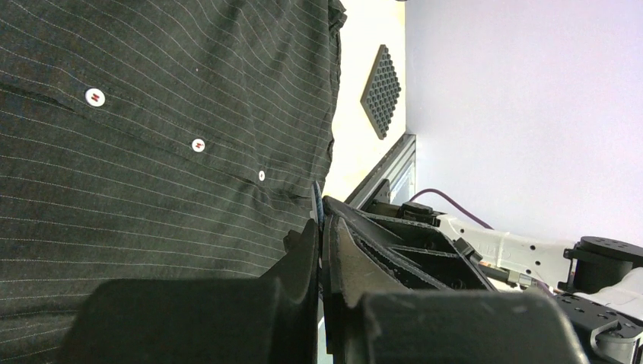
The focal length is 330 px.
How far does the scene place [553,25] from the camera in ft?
2.032

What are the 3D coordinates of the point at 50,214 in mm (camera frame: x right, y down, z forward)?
(-170, 20, 206)

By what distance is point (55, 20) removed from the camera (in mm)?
191

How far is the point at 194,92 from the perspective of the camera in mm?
279

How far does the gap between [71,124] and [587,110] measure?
84.0 cm

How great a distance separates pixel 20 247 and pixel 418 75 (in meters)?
0.785

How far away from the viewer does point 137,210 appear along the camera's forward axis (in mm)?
253

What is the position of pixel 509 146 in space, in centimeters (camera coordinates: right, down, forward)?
(44.7, -8.4, 77.0)

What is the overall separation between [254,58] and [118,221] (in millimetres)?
193

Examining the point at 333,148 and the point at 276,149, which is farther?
the point at 333,148

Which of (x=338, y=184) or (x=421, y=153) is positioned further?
(x=421, y=153)

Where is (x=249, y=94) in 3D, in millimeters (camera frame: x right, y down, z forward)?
(-73, -88, 332)

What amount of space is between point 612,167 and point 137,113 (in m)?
0.875

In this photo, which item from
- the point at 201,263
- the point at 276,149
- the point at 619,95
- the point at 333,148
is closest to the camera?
the point at 201,263

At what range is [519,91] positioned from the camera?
27.70 inches

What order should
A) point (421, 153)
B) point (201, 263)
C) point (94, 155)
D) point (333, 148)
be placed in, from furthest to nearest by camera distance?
point (421, 153) → point (333, 148) → point (201, 263) → point (94, 155)

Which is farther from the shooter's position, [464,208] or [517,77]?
[464,208]

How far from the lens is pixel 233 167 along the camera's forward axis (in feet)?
1.066

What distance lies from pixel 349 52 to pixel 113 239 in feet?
1.342

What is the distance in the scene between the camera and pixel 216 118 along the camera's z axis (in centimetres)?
30.0

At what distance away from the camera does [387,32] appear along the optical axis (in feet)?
2.039

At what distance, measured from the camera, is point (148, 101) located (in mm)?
246

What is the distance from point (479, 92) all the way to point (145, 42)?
0.714 m
